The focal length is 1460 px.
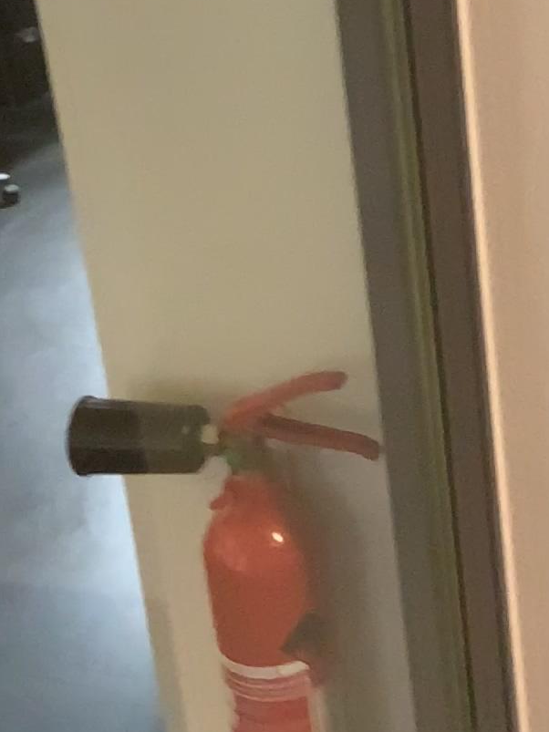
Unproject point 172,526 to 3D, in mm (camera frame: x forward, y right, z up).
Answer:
(1415, -94, -148)

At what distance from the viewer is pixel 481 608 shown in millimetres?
1328

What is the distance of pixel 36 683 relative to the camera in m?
2.52

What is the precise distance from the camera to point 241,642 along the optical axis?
1358mm

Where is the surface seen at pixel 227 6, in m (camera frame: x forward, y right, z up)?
(1.16, -0.04, 0.29)

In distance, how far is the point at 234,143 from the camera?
1215mm

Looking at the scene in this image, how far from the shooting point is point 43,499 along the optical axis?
9.12ft

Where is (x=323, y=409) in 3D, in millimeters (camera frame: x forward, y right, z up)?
(1300, 43, -38)

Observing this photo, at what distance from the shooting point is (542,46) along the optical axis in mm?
1084

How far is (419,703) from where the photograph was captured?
131 centimetres

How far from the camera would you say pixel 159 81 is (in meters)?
1.22

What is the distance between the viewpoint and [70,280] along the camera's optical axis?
2.45m
